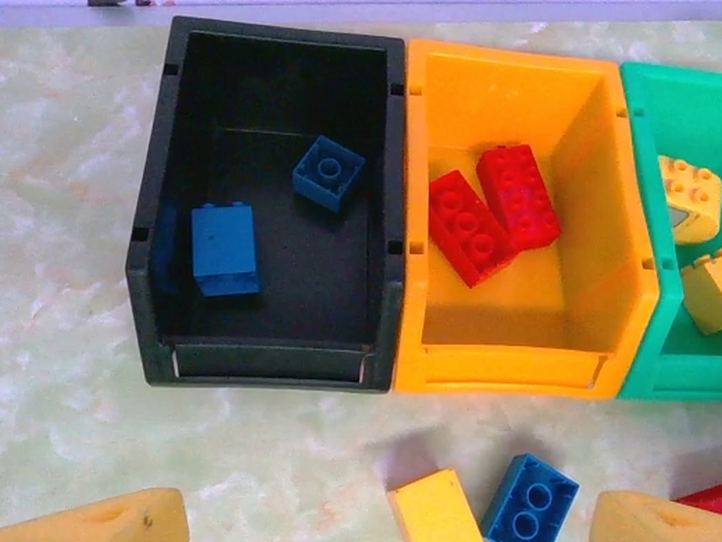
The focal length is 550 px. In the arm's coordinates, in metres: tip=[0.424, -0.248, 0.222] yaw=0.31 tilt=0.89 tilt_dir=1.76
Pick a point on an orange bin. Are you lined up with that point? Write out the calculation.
Orange bin: pixel (556, 325)
Spot straight below the gripper: (334, 509)
Error right in the image ≈ 0.128 m
Error up in the image ≈ 0.105 m
Image right, in the arm's axes = (cos(yaw), sin(yaw)) = (cos(0.31), sin(0.31)) = (0.952, 0.305)
Image up, in the arm's axes = (-sin(yaw), cos(yaw)) = (-0.305, 0.952)
Move = error right * image right + error up * image up = 0.128 * (0.952, 0.305) + 0.105 * (-0.305, 0.952) = (0.090, 0.139) m
New position = tip + move = (0.424, -0.248) + (0.090, 0.139) = (0.514, -0.109) m
Distance to move = sqrt(0.090^2 + 0.139^2) = 0.166 m
Lined up (within 0.02 m)? 0.166 >= 0.02, so no
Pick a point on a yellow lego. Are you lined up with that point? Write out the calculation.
Yellow lego: pixel (439, 527)
Spot straight below the gripper: (334, 509)
Error right in the image ≈ 0.048 m
Error up in the image ≈ -0.008 m
Image right, in the arm's axes = (cos(yaw), sin(yaw)) = (cos(0.31), sin(0.31)) = (0.952, 0.305)
Image up, in the arm's axes = (-sin(yaw), cos(yaw)) = (-0.305, 0.952)
Move = error right * image right + error up * image up = 0.048 * (0.952, 0.305) + (-0.008) * (-0.305, 0.952) = (0.048, 0.007) m
New position = tip + move = (0.424, -0.248) + (0.048, 0.007) = (0.472, -0.241) m
Distance to move = sqrt(0.048^2 + 0.007^2) = 0.049 m
Lined up (within 0.02 m)? 0.049 >= 0.02, so no
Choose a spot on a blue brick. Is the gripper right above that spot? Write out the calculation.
Blue brick: pixel (522, 521)
Spot straight below the gripper: (334, 509)
Error right in the image ≈ 0.095 m
Error up in the image ≈ -0.005 m
Image right, in the arm's axes = (cos(yaw), sin(yaw)) = (cos(0.31), sin(0.31)) = (0.952, 0.305)
Image up, in the arm's axes = (-sin(yaw), cos(yaw)) = (-0.305, 0.952)
Move = error right * image right + error up * image up = 0.095 * (0.952, 0.305) + (-0.005) * (-0.305, 0.952) = (0.092, 0.024) m
New position = tip + move = (0.424, -0.248) + (0.092, 0.024) = (0.516, -0.224) m
Distance to move = sqrt(0.092^2 + 0.024^2) = 0.095 m
Lined up (within 0.02 m)? 0.095 >= 0.02, so no
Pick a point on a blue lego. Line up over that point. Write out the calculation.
Blue lego: pixel (324, 177)
Spot straight below the gripper: (334, 509)
Error right in the image ≈ -0.014 m
Error up in the image ≈ 0.181 m
Image right, in the arm's axes = (cos(yaw), sin(yaw)) = (cos(0.31), sin(0.31)) = (0.952, 0.305)
Image up, in the arm's axes = (-sin(yaw), cos(yaw)) = (-0.305, 0.952)
Move = error right * image right + error up * image up = -0.014 * (0.952, 0.305) + 0.181 * (-0.305, 0.952) = (-0.069, 0.168) m
New position = tip + move = (0.424, -0.248) + (-0.069, 0.168) = (0.355, -0.080) m
Distance to move = sqrt((-0.069)^2 + 0.168^2) = 0.182 m
Lined up before moving (within 0.02 m)? 0.182 >= 0.02, so no
